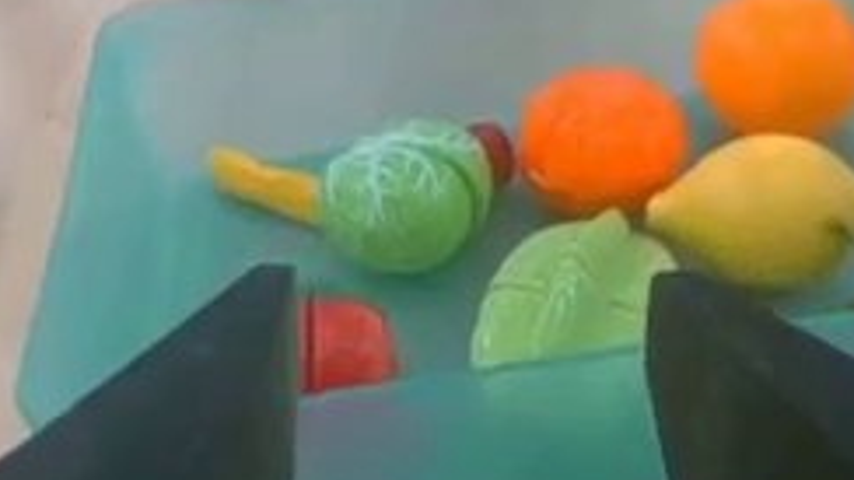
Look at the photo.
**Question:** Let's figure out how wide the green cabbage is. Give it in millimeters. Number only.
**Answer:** 52

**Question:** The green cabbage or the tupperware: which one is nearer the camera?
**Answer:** green cabbage

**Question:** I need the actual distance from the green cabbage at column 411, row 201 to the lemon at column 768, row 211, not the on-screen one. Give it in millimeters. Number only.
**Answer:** 100

